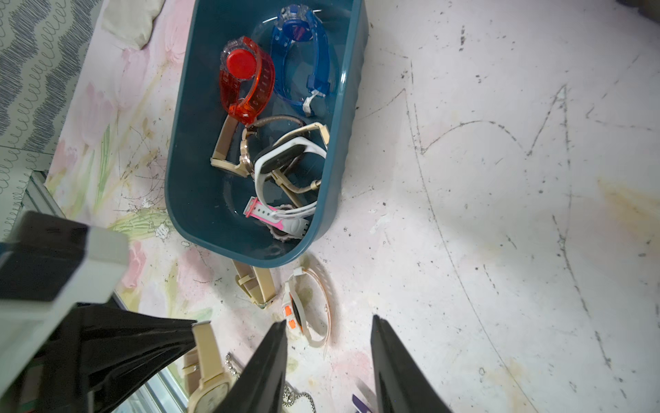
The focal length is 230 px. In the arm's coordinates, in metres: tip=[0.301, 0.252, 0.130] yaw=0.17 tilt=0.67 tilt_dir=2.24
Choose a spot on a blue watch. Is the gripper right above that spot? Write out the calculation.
Blue watch: pixel (299, 26)
Where the gripper would land: (374, 279)
Gap right in the picture ≈ -0.058 m
Gap up in the picture ≈ 0.212 m
Picture right, in the arm's axes = (cos(yaw), sin(yaw)) = (cos(0.17), sin(0.17)) = (0.986, 0.169)
Picture up, in the arm's axes = (-sin(yaw), cos(yaw)) = (-0.169, 0.986)
Move = gap right · picture right + gap up · picture up = -0.058 · (0.986, 0.169) + 0.212 · (-0.169, 0.986) = (-0.093, 0.199) m
Target = tip + move = (0.301, 0.252) + (-0.093, 0.199) = (0.208, 0.451) m
Distance to move = √((-0.093)² + 0.199²) = 0.220 m
Lined up (within 0.02 m)? 0.220 ≥ 0.02, so no
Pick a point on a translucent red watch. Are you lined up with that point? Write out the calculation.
Translucent red watch: pixel (246, 63)
Where the gripper would land: (374, 279)
Gap right in the picture ≈ -0.120 m
Gap up in the picture ≈ 0.195 m
Picture right, in the arm's axes = (cos(yaw), sin(yaw)) = (cos(0.17), sin(0.17)) = (0.986, 0.169)
Picture up, in the arm's axes = (-sin(yaw), cos(yaw)) = (-0.169, 0.986)
Move = gap right · picture right + gap up · picture up = -0.120 · (0.986, 0.169) + 0.195 · (-0.169, 0.986) = (-0.151, 0.172) m
Target = tip + move = (0.301, 0.252) + (-0.151, 0.172) = (0.150, 0.424) m
Distance to move = √((-0.151)² + 0.172²) = 0.229 m
Lined up (within 0.02 m)? 0.229 ≥ 0.02, so no
